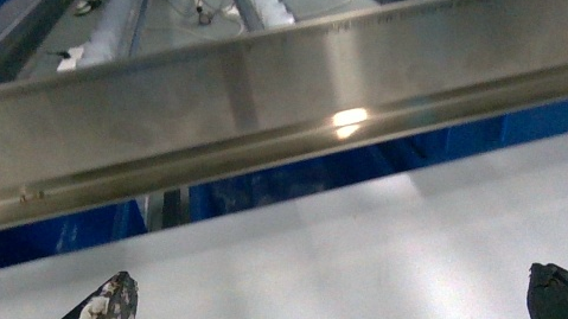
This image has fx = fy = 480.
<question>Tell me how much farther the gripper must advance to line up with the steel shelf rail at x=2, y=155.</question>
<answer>About 182 millimeters along the axis.</answer>
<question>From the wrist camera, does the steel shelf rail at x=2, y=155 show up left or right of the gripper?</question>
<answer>left</answer>
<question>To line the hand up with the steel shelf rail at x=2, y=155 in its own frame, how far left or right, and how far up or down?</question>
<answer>It's 184 millimeters left and 66 millimeters down in the gripper's frame.</answer>
